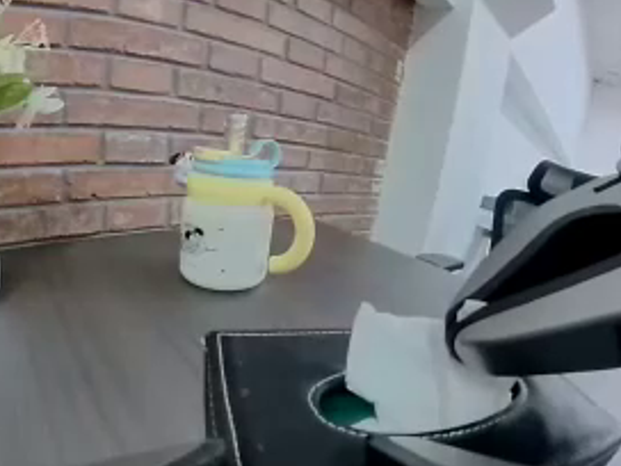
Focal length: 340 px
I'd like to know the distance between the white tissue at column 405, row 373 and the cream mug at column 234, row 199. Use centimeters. 30.3 centimeters
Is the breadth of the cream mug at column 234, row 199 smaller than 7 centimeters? nope
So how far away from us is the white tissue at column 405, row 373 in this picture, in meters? 0.149 meters
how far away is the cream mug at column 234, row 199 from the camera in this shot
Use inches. 15.4 inches
